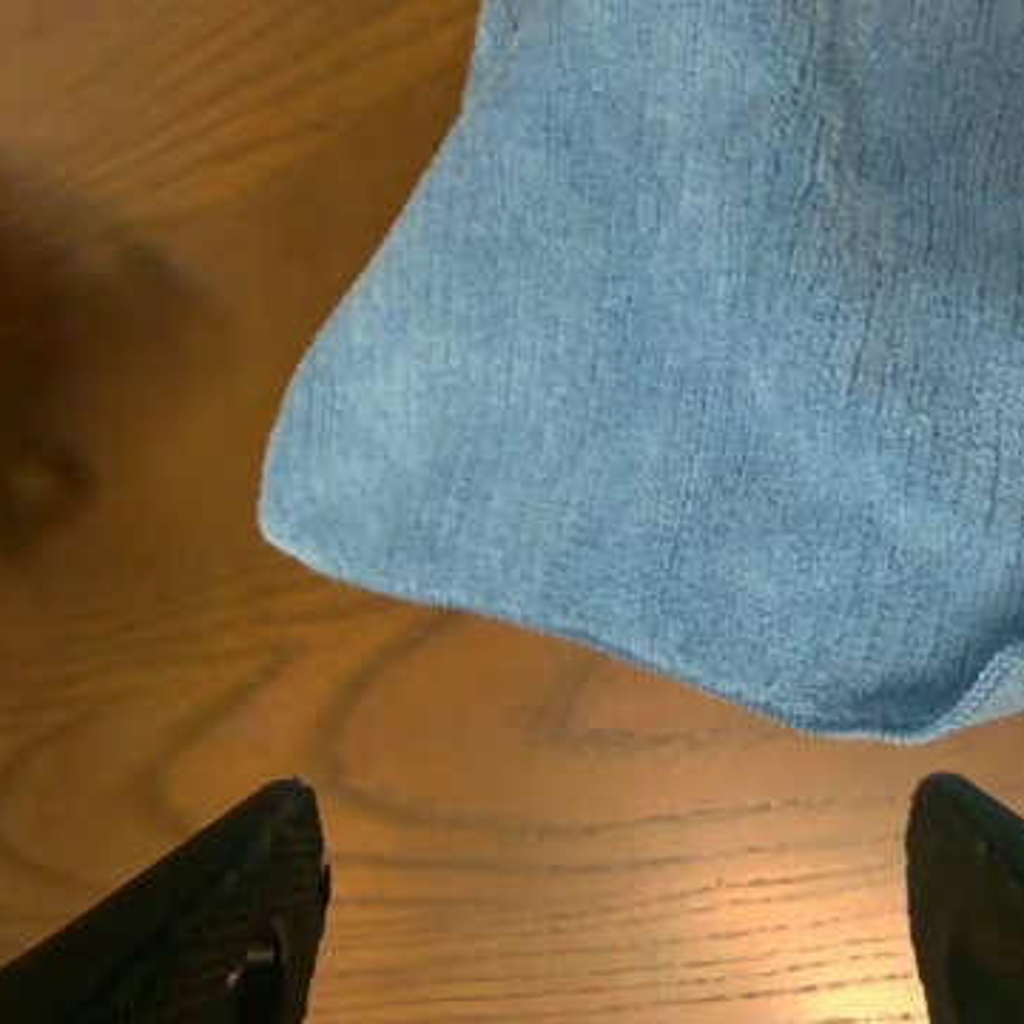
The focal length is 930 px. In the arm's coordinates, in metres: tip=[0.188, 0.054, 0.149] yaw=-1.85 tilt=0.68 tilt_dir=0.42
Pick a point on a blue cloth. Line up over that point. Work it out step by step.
Blue cloth: at (812, 393)
Going straight down, the gripper lands at: (892, 685)
Offset right in the image ~ -0.020 m
Offset up in the image ~ 0.077 m
Image right, in the arm's axes = (cos(yaw), sin(yaw)) = (cos(-1.85), sin(-1.85)) = (-0.276, -0.961)
Image up, in the arm's axes = (-sin(yaw), cos(yaw)) = (0.961, -0.276)
Move = offset right * image right + offset up * image up = -0.020 * (-0.276, -0.961) + 0.077 * (0.961, -0.276) = (0.080, -0.002) m
New position = tip + move = (0.188, 0.054) + (0.080, -0.002) = (0.268, 0.052) m
Length of the move = sqrt(0.080**2 + (-0.002)**2) = 0.080 m
Already lined up (within 0.02 m)? 0.080 >= 0.02, so no
